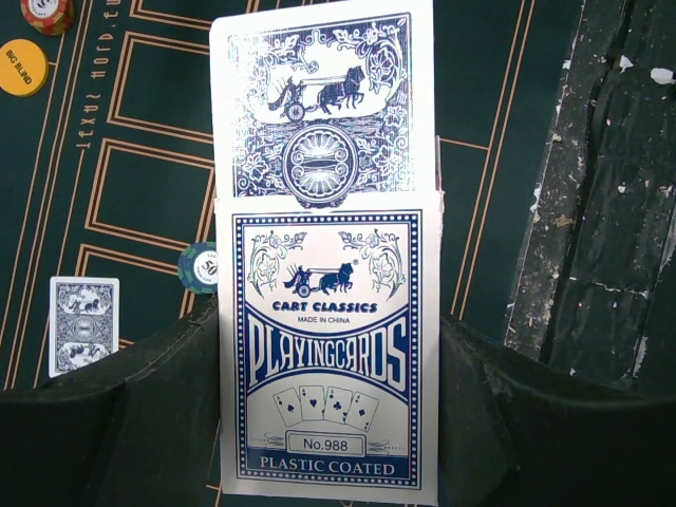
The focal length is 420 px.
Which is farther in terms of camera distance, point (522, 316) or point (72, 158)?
point (72, 158)

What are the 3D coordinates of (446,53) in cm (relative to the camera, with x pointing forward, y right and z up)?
(32.3, 9.1, 16.0)

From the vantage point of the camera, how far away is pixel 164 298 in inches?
13.56

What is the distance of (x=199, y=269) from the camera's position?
32.1 cm

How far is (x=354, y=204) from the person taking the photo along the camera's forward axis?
11.2 centimetres

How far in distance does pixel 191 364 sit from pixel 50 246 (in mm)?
334

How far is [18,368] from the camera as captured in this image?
0.357 m

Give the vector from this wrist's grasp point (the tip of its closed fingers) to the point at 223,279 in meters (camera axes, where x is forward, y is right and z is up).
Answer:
(-0.029, -0.029, 0.012)

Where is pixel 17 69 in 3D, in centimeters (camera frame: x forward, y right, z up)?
(35.2, -26.9, 16.1)

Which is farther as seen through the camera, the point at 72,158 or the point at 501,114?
the point at 72,158

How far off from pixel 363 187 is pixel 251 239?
1.37 inches

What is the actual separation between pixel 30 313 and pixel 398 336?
1.220ft

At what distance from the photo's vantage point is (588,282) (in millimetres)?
321

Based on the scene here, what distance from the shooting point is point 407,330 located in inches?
4.37

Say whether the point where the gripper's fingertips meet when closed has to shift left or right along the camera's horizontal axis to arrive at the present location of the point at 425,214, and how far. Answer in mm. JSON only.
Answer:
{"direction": "right", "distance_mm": 27}

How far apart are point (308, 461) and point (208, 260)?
227 mm

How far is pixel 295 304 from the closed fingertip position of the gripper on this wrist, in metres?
0.034

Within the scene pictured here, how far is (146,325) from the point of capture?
13.59 inches

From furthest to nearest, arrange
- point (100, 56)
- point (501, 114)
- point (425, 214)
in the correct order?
1. point (100, 56)
2. point (501, 114)
3. point (425, 214)

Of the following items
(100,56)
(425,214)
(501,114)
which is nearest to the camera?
(425,214)

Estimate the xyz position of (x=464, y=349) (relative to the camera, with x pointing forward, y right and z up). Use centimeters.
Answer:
(9.3, 3.0, -2.1)

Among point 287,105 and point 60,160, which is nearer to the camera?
point 287,105

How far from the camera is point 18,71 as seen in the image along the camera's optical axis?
0.352 meters

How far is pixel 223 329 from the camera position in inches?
4.77

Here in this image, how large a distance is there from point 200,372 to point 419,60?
9.7cm

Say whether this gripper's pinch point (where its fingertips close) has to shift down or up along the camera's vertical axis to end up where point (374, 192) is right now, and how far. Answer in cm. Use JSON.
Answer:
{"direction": "up", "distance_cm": 3.5}
